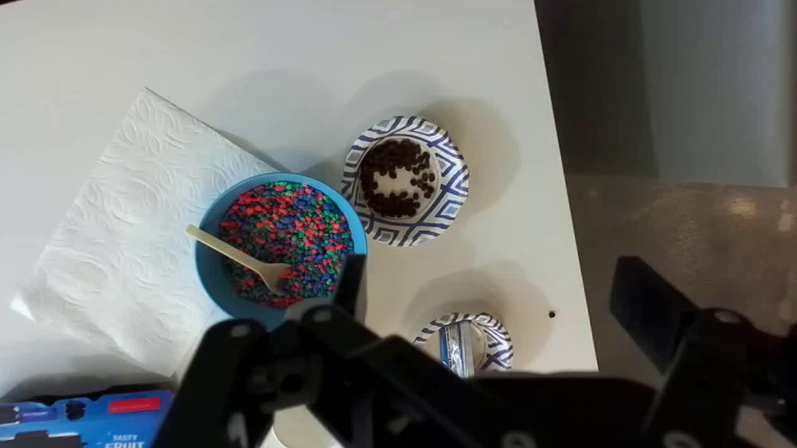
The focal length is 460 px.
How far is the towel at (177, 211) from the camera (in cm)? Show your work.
Physical span ~ 28.2 cm
Edges: (96, 346), (223, 137)
Span in pixels = sqrt((223 - 96)**2 + (346 - 137)**2) = 245 px
Distance = focal length * physical span / span in pixels = 460 * 28.2 / 245 = 52.9 cm
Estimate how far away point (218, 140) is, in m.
0.50
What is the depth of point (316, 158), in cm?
52.6
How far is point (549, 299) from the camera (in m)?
0.65
